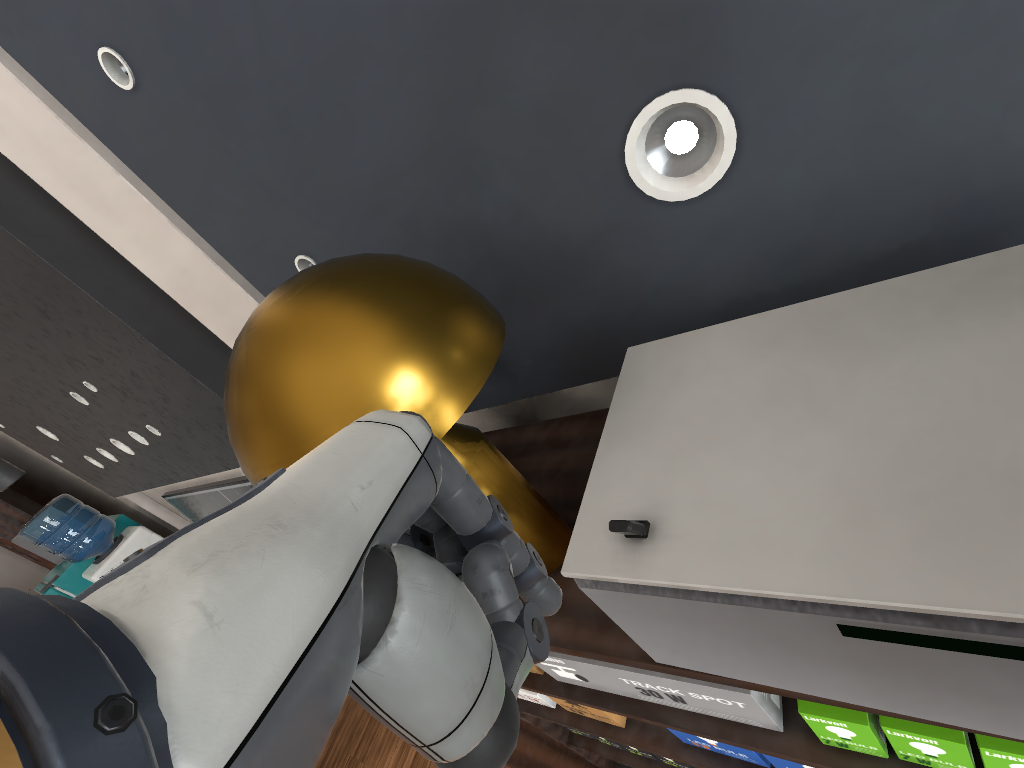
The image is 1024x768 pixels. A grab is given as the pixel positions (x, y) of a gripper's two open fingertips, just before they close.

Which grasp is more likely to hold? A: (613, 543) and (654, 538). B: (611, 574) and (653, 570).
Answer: A

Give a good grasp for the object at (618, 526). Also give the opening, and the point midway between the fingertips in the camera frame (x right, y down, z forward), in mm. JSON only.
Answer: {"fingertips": [[606, 523], [667, 549]], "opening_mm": 55, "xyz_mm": [88, 109, 330]}

